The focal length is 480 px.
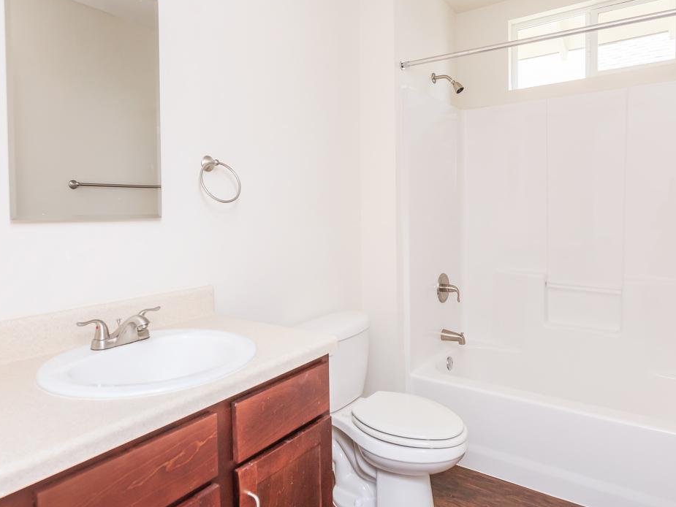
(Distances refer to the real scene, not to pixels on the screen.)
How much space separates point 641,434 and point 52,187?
2135 mm

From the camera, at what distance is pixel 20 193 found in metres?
1.10

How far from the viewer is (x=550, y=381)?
2.73 meters

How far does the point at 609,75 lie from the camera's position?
2.74 meters

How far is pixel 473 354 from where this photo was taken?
9.41 feet

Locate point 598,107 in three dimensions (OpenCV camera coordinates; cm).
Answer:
(138, -78, 264)

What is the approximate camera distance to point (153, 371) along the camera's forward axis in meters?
1.19

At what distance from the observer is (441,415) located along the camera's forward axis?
6.07ft

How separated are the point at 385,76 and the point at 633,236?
5.04 feet

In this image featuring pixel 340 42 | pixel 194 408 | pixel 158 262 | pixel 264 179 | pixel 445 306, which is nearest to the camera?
pixel 194 408

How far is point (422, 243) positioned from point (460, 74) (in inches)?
49.4

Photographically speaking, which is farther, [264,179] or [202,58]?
[264,179]

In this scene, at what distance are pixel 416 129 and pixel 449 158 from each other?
487mm

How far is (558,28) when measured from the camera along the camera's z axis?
117 inches

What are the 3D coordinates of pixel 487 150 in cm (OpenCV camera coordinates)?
(90, -63, 297)

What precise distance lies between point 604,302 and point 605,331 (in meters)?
0.15

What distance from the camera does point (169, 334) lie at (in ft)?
4.16

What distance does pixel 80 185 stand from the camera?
4.05ft

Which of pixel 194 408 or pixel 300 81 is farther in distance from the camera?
pixel 300 81

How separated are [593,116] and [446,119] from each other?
760mm

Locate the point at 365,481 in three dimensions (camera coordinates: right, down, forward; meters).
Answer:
(0.11, 0.94, 1.99)

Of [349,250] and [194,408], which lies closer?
[194,408]

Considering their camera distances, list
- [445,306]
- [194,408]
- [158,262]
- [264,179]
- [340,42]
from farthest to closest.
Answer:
[445,306], [340,42], [264,179], [158,262], [194,408]
